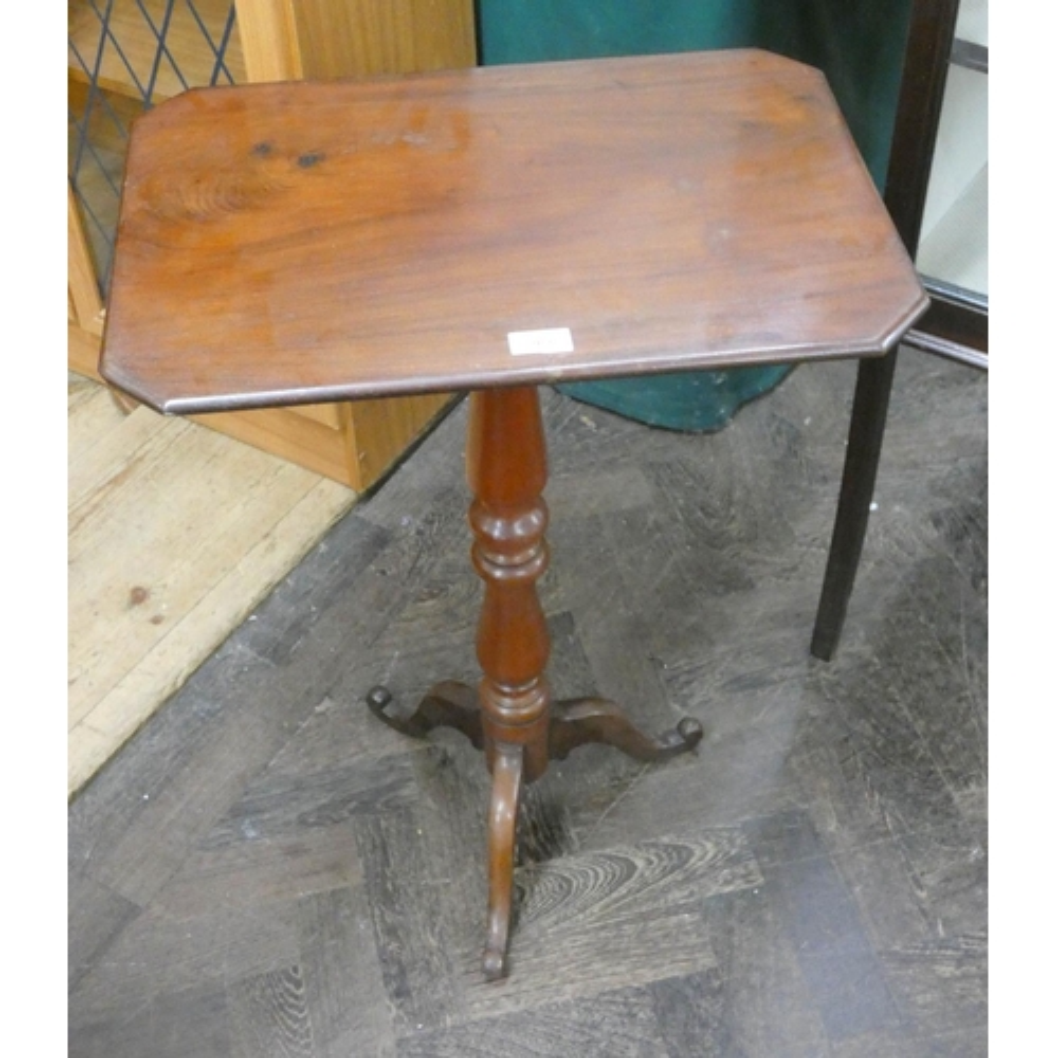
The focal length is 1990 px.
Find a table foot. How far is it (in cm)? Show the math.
Location: (502, 855)
Opposite edges: (494, 980), (508, 745)
Apparent size = sqrt((508 - 494)^2 + (980 - 745)^2) = 235 px
True size: about 20.6 cm
Depth = focal length * true size / apparent size = 1990 * 20.6 / 235 = 174.4 cm
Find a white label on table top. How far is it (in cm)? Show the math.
Location: (540, 341)
Opposite edges: (508, 343), (572, 339)
Apparent size = sqrt((572 - 508)^2 + (343 - 339)^2) = 64 px
True size: about 4.3 cm
Depth = focal length * true size / apparent size = 1990 * 4.3 / 64 = 133.7 cm
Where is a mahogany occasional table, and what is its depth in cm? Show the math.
Location: (496, 293)
Opposite edges: (108, 331), (902, 254)
Apparent size = sqrt((902 - 108)^2 + (331 - 254)^2) = 798 px
True size: about 57.1 cm
Depth = focal length * true size / apparent size = 1990 * 57.1 / 798 = 142.4 cm
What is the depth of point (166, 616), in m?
2.044
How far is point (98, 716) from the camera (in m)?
1.954
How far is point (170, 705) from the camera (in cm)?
196.0
